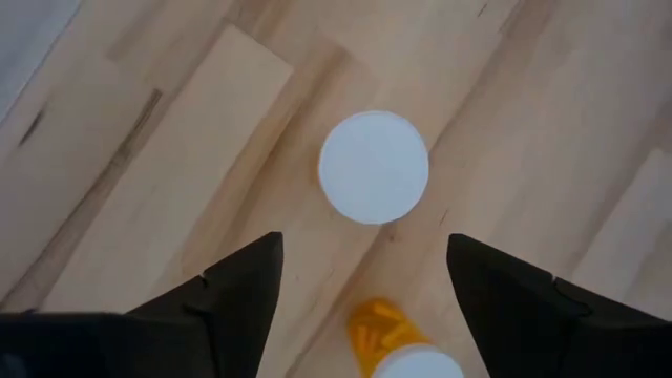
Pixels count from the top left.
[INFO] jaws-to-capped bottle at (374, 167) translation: right by 0.1 inches, up by 0.8 inches and forward by 1.2 inches
